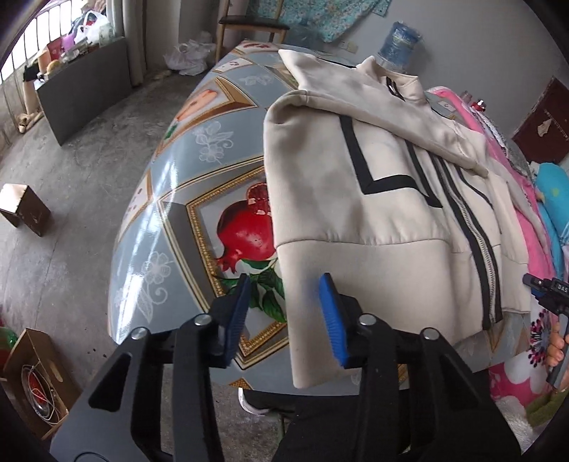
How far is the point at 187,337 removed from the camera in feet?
0.208

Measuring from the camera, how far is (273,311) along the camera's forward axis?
127 mm

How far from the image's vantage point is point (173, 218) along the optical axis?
0.141 metres

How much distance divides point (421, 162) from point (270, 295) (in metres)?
0.249

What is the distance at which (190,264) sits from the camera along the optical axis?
0.423ft

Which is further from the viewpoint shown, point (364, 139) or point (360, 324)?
point (364, 139)

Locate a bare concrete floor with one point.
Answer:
(82,149)

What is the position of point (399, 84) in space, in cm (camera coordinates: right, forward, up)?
(28.8, 41.3, 36.0)

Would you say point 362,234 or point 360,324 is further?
point 362,234

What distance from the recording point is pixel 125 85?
0.819 metres

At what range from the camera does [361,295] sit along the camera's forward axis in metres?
0.134

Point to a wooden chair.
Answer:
(252, 25)

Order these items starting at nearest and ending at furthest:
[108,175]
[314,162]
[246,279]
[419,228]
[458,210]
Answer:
[246,279] < [419,228] < [314,162] < [458,210] < [108,175]

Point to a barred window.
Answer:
(21, 46)

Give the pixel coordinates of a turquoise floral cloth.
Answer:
(320,17)

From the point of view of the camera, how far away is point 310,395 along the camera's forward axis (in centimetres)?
11.1

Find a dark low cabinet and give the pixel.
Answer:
[85, 89]

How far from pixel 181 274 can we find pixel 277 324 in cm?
6.8

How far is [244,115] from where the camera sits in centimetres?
21.3

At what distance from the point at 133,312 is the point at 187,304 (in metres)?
0.041

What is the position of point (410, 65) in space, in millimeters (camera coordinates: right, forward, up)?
(1165, 1368, 1501)

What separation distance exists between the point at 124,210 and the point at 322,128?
0.715m
